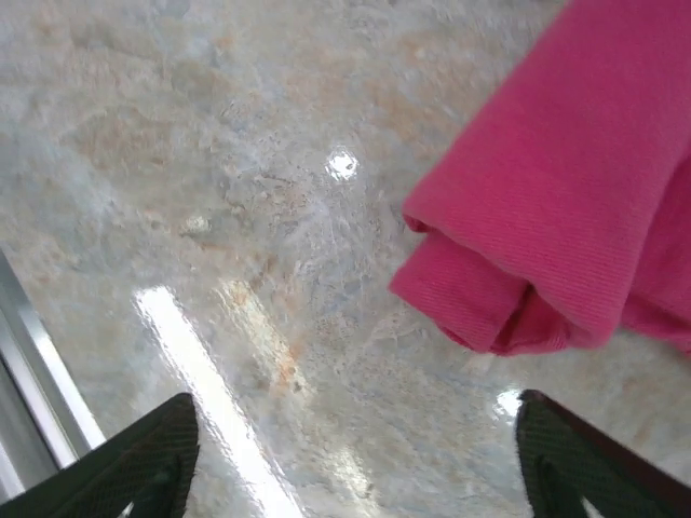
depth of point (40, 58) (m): 0.24
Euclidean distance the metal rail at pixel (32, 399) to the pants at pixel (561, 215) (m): 0.25
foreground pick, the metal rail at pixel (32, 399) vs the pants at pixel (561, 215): pants
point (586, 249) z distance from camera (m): 0.12
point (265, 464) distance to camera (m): 0.20
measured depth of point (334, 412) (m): 0.20
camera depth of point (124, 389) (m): 0.21
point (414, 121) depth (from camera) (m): 0.22
